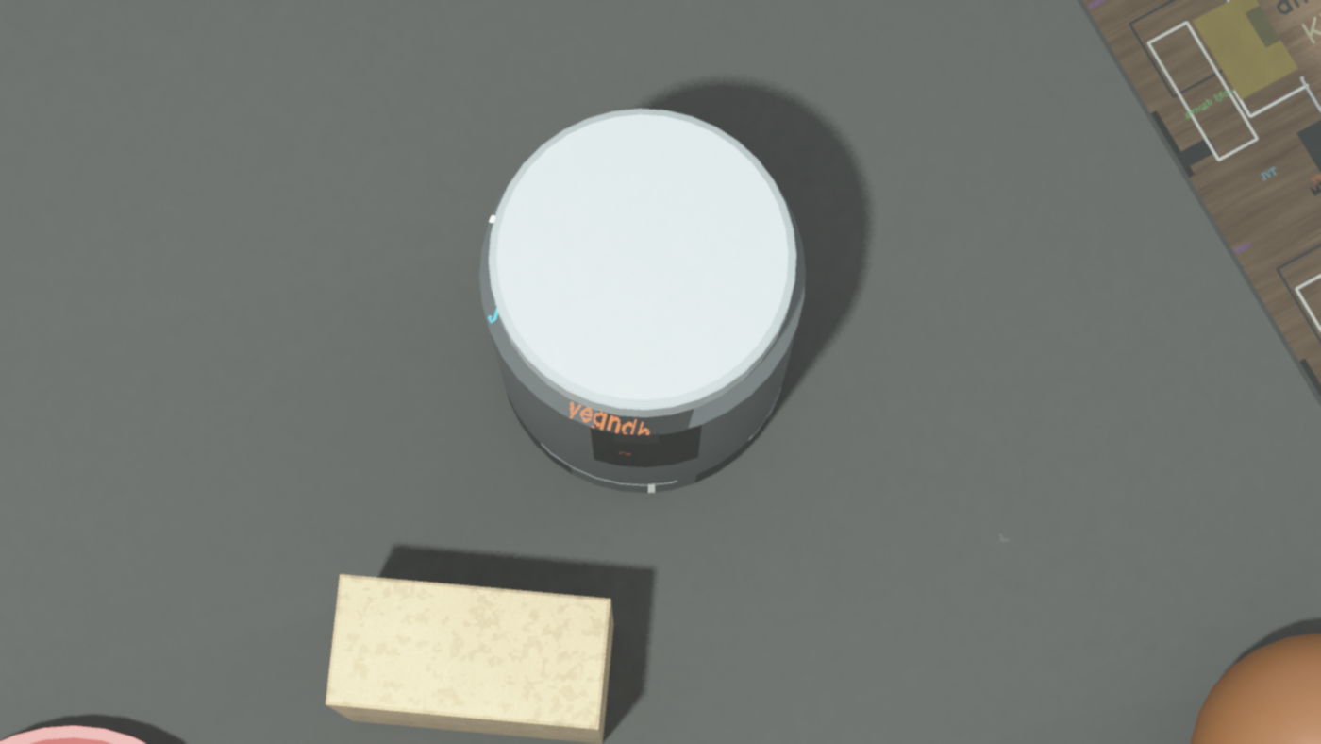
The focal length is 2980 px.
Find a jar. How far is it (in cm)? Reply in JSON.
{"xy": [643, 298], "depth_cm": 69.3}
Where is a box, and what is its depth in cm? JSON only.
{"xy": [471, 658], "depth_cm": 73.5}
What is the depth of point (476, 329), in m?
0.82
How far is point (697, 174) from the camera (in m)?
0.70
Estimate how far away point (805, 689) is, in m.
0.80
